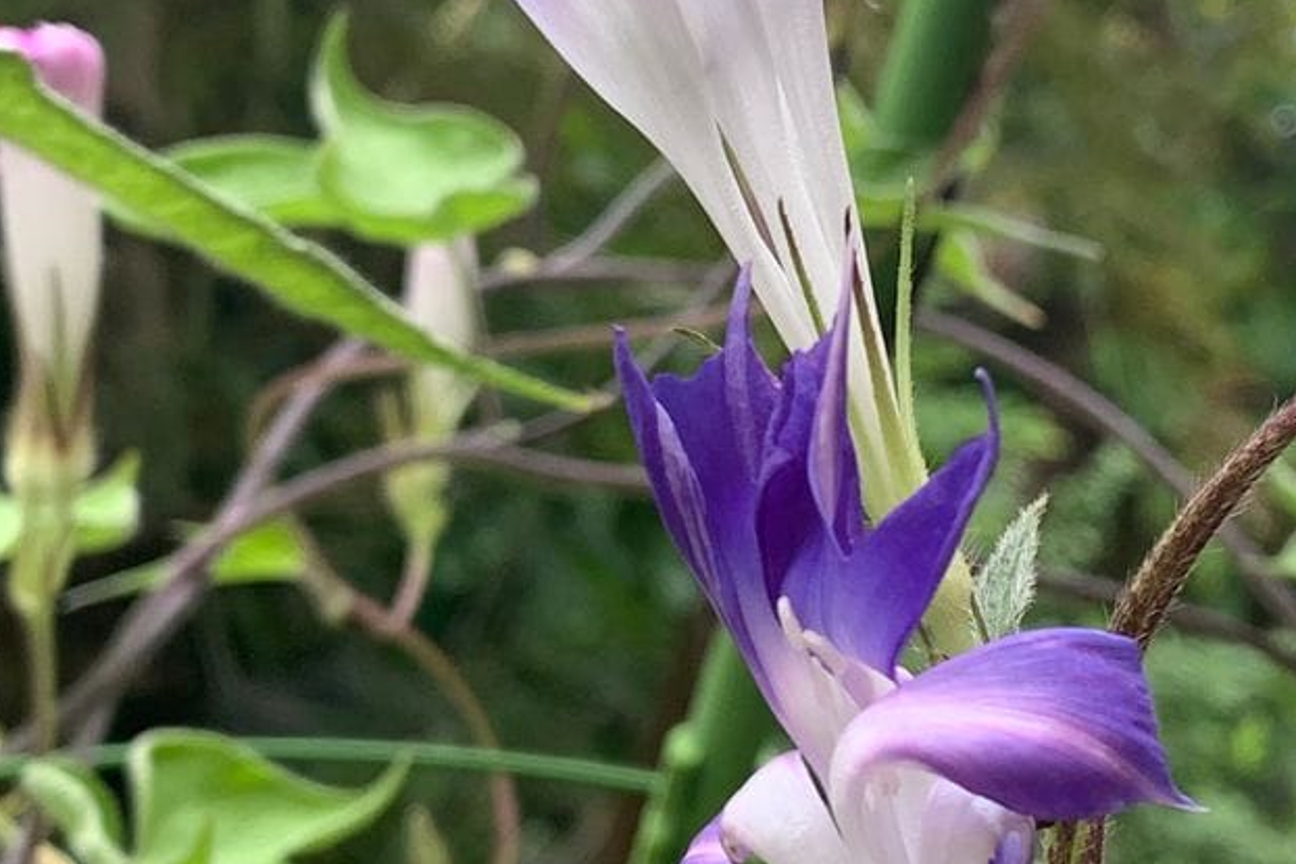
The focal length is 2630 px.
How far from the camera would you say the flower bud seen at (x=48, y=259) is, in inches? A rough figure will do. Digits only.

12

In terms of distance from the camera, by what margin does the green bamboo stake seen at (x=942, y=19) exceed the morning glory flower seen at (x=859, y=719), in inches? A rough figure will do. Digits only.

6

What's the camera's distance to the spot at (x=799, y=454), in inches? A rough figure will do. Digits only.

7

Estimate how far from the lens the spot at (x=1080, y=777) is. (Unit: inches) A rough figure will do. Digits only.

6

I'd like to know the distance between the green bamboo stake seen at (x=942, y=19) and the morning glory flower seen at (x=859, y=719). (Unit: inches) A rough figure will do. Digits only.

6

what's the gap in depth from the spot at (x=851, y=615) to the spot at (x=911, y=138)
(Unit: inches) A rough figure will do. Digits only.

6

